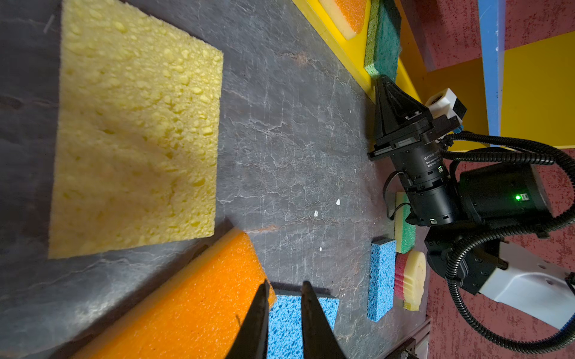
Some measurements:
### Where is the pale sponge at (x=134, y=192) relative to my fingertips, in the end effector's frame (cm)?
8.0cm to the left / 3.2cm up / 3.4cm forward.

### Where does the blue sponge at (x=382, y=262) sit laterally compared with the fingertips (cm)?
16.8cm to the right.

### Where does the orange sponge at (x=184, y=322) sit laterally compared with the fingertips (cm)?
6.1cm to the left.

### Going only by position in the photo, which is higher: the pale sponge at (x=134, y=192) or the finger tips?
The pale sponge at (x=134, y=192).

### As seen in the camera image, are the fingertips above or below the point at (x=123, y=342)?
Above.

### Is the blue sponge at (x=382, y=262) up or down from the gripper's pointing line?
Down.

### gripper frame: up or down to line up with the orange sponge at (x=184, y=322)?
Down.

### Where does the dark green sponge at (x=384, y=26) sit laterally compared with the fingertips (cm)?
14.3cm to the right.

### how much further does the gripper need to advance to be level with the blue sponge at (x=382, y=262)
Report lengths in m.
0.184m.

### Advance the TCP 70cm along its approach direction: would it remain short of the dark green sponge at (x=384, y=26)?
Nope.

